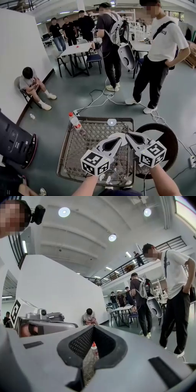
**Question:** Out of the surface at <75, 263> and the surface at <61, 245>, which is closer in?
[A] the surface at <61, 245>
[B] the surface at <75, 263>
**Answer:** A

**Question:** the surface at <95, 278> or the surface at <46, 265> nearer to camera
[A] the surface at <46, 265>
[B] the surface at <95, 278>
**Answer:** A

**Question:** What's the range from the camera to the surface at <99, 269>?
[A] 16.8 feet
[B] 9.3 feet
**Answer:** A

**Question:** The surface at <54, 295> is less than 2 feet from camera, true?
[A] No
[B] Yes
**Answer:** A

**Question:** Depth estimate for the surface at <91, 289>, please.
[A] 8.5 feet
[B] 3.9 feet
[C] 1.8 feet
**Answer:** A

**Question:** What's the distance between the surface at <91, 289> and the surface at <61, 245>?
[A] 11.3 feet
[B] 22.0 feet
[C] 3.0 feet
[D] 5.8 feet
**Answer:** A

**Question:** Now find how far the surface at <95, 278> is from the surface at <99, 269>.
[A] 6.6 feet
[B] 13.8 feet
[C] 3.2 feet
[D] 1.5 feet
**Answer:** C

